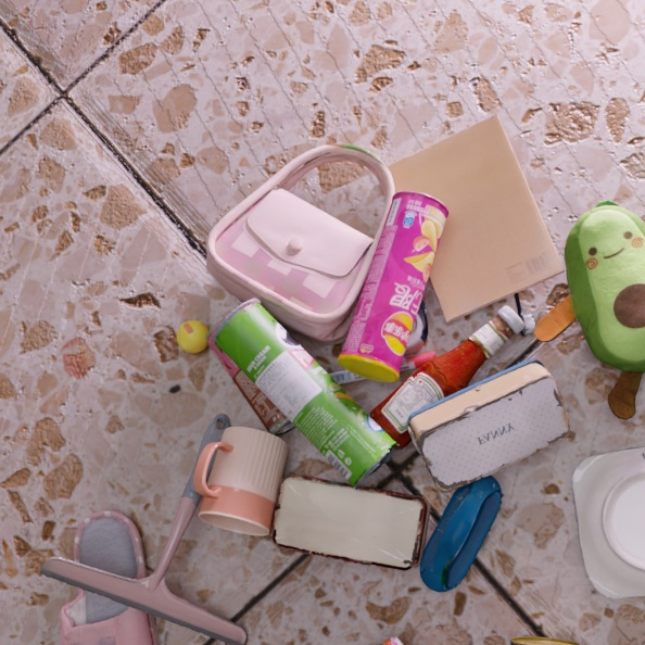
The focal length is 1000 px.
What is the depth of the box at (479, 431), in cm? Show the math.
Opposite edges: (422, 458), (559, 392)
True size across the view ~ 16.9 cm
Size in the image = sqrt((559 - 422)**2 + (458 - 392)**2) = 152 px
Distance = focal length * true size / size in the image = 1000 * 16.9 / 152 = 111.2 cm
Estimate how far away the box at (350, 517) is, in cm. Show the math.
Opposite edges: (275, 510), (423, 536)
True size across the view ~ 17.1 cm
Size in the image = sqrt((423 - 275)**2 + (536 - 510)**2) = 150 px
Distance = focal length * true size / size in the image = 1000 * 17.1 / 150 = 114.0 cm
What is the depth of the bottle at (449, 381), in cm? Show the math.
Opposite edges: (383, 430), (513, 308)
True size across the view ~ 20.4 cm
Size in the image = sqrt((513 - 383)**2 + (430 - 308)**2) = 178 px
Distance = focal length * true size / size in the image = 1000 * 20.4 / 178 = 114.6 cm
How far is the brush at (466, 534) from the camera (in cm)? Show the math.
Opposite edges: (490, 476), (432, 590)
True size across the view ~ 14.2 cm
Size in the image = sqrt((490 - 432)**2 + (590 - 476)**2) = 128 px
Distance = focal length * true size / size in the image = 1000 * 14.2 / 128 = 110.9 cm
